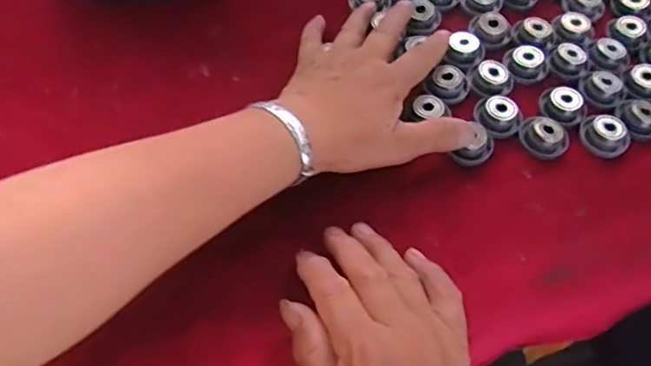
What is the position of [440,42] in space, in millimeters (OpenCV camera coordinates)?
(82, -100, 404)

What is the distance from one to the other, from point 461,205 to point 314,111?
0.113 meters

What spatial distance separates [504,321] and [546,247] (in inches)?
2.15

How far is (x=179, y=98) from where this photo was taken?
0.414 m

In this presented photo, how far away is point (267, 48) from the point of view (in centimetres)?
43.8

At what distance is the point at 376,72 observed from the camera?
0.375 metres

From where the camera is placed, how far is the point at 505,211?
0.366 meters

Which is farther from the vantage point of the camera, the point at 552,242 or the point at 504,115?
the point at 504,115

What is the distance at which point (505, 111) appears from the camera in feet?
1.299

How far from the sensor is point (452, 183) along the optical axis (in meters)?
0.374

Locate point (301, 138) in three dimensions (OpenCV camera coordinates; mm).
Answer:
(-13, -25, 320)

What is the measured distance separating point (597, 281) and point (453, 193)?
10.3cm

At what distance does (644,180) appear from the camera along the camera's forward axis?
1.266 feet

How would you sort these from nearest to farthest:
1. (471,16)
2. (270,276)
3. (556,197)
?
1. (270,276)
2. (556,197)
3. (471,16)

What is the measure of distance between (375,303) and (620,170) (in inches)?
8.48

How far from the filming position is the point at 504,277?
1.105ft

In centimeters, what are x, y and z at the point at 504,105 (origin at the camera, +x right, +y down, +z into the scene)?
(12.6, -5.5, 39.8)

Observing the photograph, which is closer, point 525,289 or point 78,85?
point 525,289

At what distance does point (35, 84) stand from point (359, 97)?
9.15 inches

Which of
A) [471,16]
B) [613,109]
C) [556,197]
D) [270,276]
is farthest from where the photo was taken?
[471,16]

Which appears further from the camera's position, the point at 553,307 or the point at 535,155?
the point at 535,155

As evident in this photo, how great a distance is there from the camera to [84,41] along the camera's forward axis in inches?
17.11

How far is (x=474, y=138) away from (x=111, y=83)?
0.860ft
